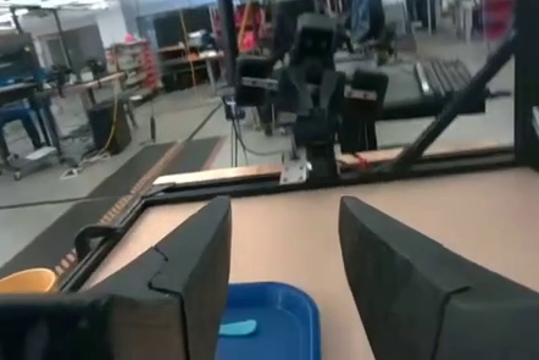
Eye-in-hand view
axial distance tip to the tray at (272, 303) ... 28.0 cm
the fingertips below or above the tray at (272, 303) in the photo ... Above
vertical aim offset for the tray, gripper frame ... Down by 28.2 cm
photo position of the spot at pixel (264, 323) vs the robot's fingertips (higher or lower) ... Lower
